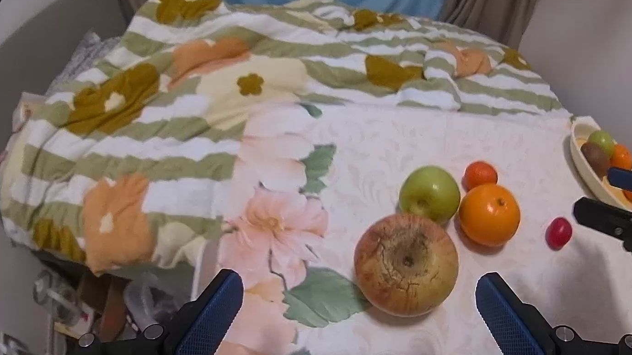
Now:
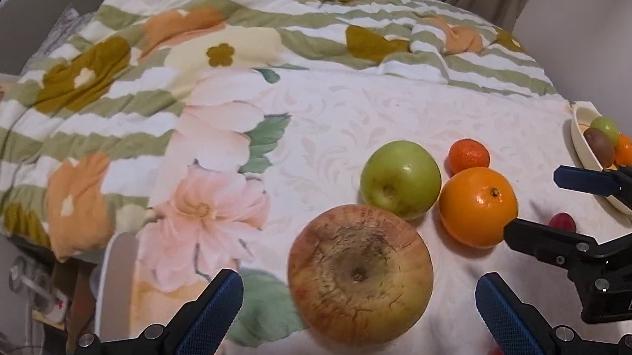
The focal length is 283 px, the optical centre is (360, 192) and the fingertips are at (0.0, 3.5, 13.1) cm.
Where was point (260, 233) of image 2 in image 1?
[322, 240]
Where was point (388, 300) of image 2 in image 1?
[430, 276]
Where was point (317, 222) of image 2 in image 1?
[377, 226]
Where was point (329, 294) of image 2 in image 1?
[389, 274]
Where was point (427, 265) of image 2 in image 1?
[454, 254]
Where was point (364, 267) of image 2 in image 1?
[412, 256]
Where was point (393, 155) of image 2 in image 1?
[424, 177]
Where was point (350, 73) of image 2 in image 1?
[379, 107]
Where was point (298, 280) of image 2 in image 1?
[366, 267]
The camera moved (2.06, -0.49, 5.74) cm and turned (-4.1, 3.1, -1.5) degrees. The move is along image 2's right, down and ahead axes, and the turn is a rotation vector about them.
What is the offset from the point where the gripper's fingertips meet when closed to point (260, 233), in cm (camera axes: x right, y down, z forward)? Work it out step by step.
In image 1: (322, 240)
Lens distortion: too large to triangulate
Depth by eye ≈ 17.6 cm
Right of the camera ≈ -6.6 cm
Down from the camera ≈ 2.7 cm
Offset = (right, down, depth) - fingertips = (-6.6, 2.7, 17.6) - (0.0, 3.5, 13.1) = (-6.6, -0.8, 4.5) cm
Would closing now pinch that exact spot? no
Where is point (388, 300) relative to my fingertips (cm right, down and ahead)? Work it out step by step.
In image 1: (430, 276)
Lens distortion: small
Without the rotation = (430, 276) rotated by (4.1, -3.1, 1.5) degrees = (411, 255)
Shift in y = 255 - 300 = -45 px
Pixels from centre = 255 - 192 = 63 px
Depth = (focal length · move down - pixels from centre · move ahead) / shift = (283 · (-0.49) - 63 · 5.74) / (-45) = (-138.67 - 361.62) / (-45) = -500.29 / (-45) = 11.1 cm
Right of the camera ≈ 1.2 cm
Down from the camera ≈ 4.5 cm
Offset = (right, down, depth) - fingertips = (1.2, 4.5, 11.1) - (0.0, 3.5, 13.1) = (1.2, 1.0, -2.0) cm
Would closing now pinch that exact spot? yes
